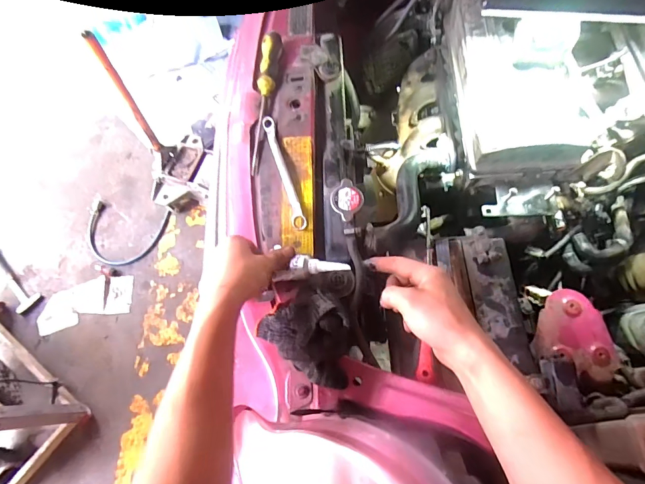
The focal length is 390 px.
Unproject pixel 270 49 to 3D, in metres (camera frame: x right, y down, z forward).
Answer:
(-0.081, -0.302, 0.613)

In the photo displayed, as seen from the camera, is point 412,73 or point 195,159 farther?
point 195,159

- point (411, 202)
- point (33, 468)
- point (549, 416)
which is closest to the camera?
point (549, 416)

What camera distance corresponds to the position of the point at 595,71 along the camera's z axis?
0.63m

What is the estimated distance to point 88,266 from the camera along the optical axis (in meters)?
1.42

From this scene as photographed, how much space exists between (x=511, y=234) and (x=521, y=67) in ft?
0.89

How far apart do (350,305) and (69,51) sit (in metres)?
2.11

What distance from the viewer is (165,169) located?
138.3cm

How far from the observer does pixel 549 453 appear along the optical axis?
0.29 metres

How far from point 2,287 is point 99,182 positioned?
0.50 meters

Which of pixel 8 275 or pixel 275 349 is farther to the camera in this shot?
pixel 8 275

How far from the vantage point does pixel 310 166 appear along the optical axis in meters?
0.57

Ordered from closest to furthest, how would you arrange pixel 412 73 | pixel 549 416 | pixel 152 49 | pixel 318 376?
1. pixel 549 416
2. pixel 318 376
3. pixel 412 73
4. pixel 152 49

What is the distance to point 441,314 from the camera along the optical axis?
0.36 m

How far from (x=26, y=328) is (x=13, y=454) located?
0.42 meters

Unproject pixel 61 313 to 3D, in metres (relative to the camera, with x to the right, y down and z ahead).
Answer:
(-0.905, 0.247, 1.352)

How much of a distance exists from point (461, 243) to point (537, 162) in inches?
7.34

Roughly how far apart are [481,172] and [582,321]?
0.883ft

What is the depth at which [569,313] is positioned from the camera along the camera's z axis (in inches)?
23.17

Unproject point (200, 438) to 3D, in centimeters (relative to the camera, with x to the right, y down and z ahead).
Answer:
(-9.9, 15.9, 31.7)

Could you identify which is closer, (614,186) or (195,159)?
(614,186)

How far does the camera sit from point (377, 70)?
0.84 m

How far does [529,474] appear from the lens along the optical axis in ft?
0.97
